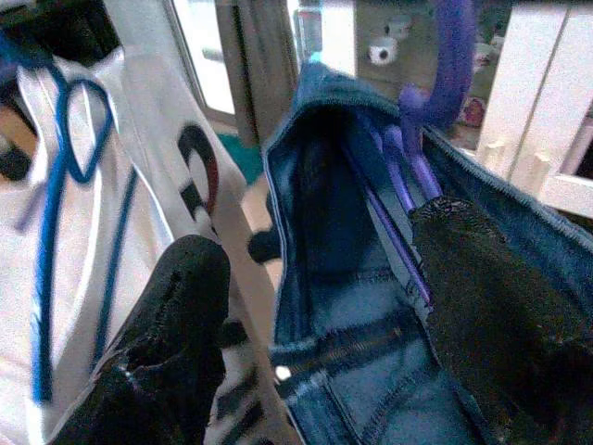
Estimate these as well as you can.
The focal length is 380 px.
Seen from the camera, of pixel (425,117) and pixel (171,173) the further one is pixel (171,173).
Seen from the camera, of pixel (384,17) and pixel (423,235) the further one is pixel (384,17).
Seen from the camera, of pixel (223,200) and pixel (150,205) the further one is pixel (223,200).
In this image, the depth of pixel (464,387) is roughly 7.8 centimeters.
